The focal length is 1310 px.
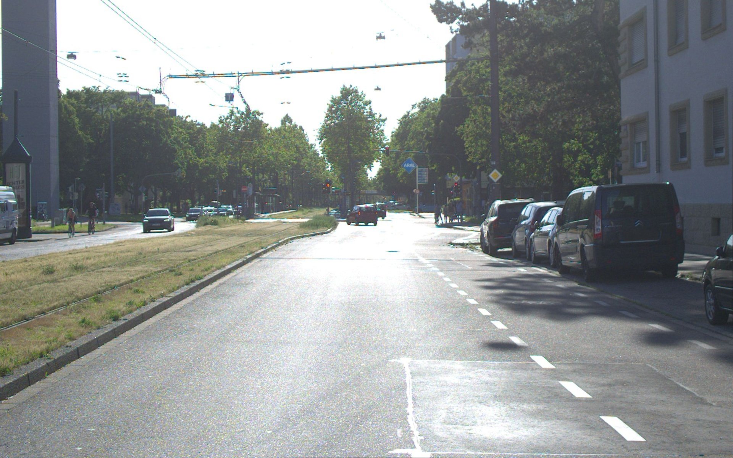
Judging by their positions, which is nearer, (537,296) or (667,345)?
(667,345)

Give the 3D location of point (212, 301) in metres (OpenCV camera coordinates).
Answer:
(-2.43, 1.22, 20.85)

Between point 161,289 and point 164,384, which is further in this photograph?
point 161,289

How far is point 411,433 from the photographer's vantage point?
9.09 metres

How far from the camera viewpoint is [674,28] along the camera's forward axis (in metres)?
37.0

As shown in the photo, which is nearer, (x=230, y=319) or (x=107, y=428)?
(x=107, y=428)

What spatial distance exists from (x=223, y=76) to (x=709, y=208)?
2568 cm

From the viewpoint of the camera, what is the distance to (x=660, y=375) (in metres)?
12.5

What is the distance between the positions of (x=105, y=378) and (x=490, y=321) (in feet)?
23.8

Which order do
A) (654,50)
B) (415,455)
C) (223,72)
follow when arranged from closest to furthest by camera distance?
(415,455) < (654,50) < (223,72)

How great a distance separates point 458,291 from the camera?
24091 millimetres

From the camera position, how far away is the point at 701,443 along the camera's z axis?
8.89 meters

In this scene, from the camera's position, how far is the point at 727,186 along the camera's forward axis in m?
31.9

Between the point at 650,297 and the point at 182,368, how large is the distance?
38.9ft

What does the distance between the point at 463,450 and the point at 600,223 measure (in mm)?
17148

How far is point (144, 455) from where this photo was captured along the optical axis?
26.8ft

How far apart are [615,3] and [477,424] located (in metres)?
45.1

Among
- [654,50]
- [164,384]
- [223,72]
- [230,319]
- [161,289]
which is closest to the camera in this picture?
[164,384]

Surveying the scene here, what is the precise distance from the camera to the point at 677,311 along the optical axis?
1969cm

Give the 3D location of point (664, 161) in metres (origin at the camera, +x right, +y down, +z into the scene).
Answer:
(8.84, -1.84, 38.44)

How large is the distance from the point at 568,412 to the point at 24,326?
24.4 feet

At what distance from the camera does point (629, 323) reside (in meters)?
18.0

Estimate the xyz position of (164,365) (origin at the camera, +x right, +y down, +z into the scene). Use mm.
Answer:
(-1950, 1367, 12803)
